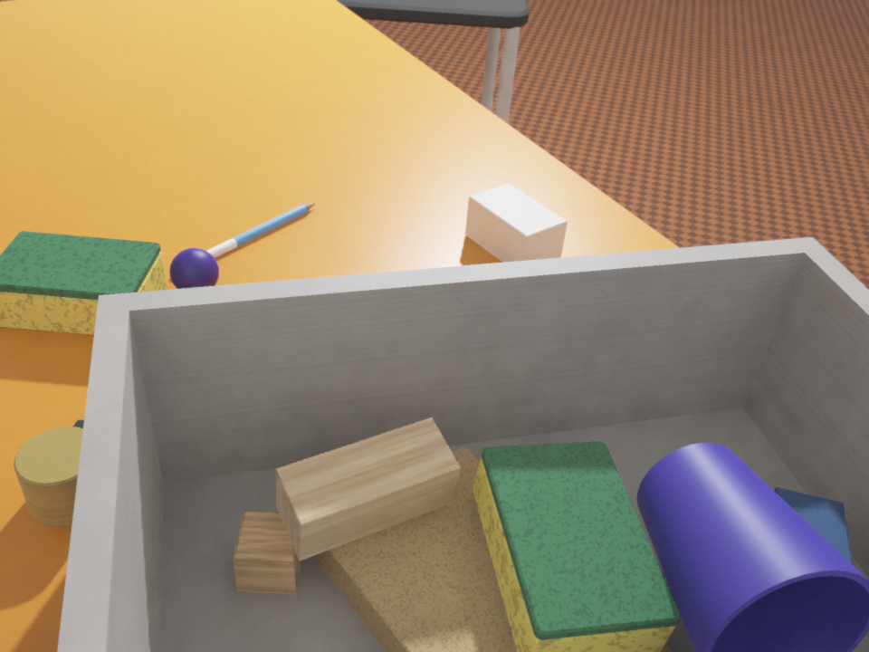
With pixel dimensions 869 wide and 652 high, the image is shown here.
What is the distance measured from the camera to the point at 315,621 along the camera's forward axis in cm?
40.0

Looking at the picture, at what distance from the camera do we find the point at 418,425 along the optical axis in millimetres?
416

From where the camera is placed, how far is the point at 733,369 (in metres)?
0.511

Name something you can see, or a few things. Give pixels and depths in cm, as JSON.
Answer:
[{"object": "pen", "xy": [259, 230], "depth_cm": 65.7}, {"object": "box", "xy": [514, 225], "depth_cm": 62.9}]

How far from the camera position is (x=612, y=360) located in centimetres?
48.2

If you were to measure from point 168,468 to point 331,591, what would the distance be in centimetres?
11.4

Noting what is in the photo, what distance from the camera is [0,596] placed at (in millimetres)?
403

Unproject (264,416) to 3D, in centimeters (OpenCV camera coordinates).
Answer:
(-8.9, 4.7, 44.6)

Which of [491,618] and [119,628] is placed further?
[491,618]

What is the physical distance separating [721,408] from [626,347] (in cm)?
9.9

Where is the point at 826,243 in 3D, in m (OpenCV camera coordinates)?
(0.872, -0.184, 1.887)

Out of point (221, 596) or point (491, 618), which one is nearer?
point (491, 618)

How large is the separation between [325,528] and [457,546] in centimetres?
6.8

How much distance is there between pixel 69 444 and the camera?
436mm

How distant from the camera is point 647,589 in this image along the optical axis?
359 mm

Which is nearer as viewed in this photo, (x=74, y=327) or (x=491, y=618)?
(x=491, y=618)

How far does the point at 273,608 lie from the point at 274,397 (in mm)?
104

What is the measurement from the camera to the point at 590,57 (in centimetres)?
269.9
